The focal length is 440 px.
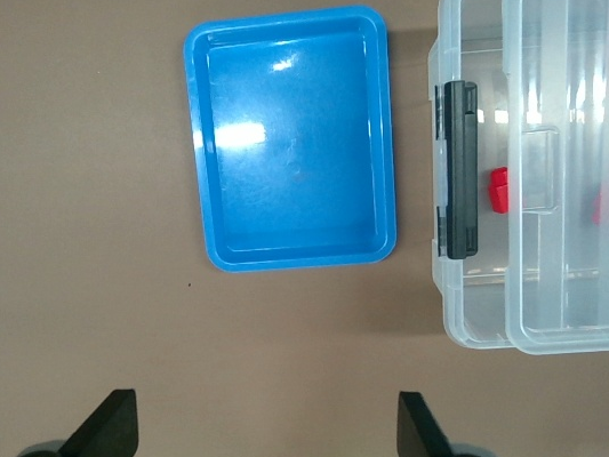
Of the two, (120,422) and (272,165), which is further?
(272,165)

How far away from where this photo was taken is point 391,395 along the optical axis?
2.204 feet

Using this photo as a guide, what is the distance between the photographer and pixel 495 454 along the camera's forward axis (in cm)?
68.0

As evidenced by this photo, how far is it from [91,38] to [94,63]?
0.108ft

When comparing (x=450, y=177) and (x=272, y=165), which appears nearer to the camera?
(x=450, y=177)

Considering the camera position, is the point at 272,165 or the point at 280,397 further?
the point at 280,397

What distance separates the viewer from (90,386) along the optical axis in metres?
0.683

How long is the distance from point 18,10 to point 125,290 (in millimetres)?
414

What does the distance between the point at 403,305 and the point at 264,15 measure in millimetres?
449

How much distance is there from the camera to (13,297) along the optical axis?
2.186ft

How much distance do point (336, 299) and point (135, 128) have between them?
1.245 ft

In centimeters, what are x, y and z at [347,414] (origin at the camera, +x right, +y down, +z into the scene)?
(6.8, 29.0, 67.8)

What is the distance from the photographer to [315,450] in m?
0.688

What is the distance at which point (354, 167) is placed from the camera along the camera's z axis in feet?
2.057

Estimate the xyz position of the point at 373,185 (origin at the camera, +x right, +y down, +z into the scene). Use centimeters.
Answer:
(9.6, -5.9, 62.8)

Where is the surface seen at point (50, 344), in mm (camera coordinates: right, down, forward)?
(-399, 182, 675)

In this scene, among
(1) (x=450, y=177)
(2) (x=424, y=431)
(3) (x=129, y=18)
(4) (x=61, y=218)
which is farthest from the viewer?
(4) (x=61, y=218)

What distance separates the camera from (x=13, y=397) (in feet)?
2.262

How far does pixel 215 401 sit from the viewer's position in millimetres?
681

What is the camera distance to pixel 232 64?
61.2 centimetres

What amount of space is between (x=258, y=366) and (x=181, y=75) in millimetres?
437

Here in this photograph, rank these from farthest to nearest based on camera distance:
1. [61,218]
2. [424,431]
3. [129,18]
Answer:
1. [61,218]
2. [129,18]
3. [424,431]

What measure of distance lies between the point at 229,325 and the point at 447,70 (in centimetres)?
45.1
